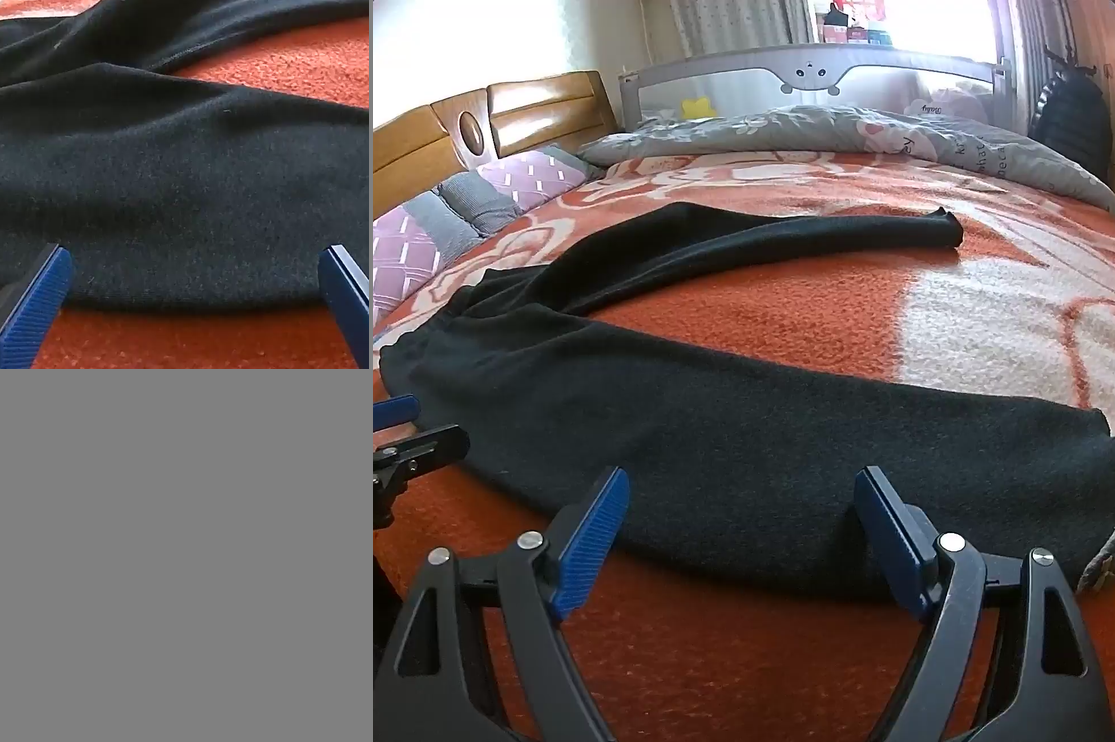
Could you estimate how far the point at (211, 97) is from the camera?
20.8 centimetres

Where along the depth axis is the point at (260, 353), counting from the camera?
13.5 centimetres

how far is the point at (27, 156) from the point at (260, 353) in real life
15.9 centimetres

